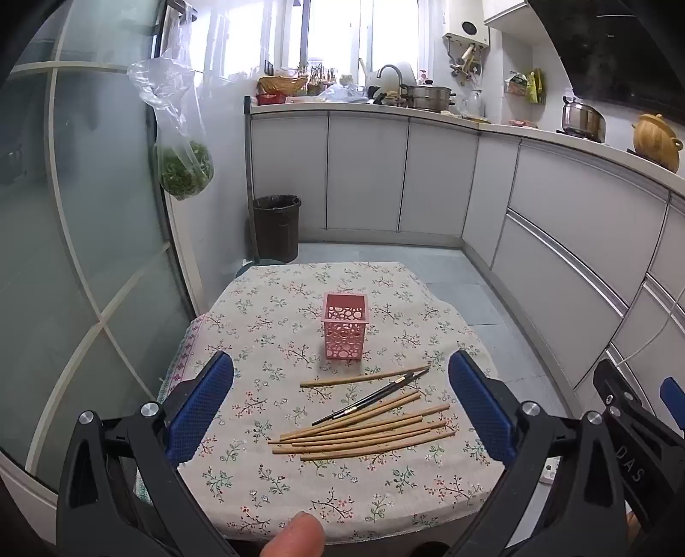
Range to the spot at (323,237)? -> 58.6 inches.
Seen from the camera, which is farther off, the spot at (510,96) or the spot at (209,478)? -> The spot at (510,96).
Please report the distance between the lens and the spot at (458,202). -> 53.5 inches.
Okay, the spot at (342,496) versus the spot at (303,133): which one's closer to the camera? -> The spot at (342,496).
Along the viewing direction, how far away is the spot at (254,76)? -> 40.8 inches.
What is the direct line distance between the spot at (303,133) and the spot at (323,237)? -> 23.2 inches.
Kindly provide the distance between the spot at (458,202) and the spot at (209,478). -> 61.8 inches.
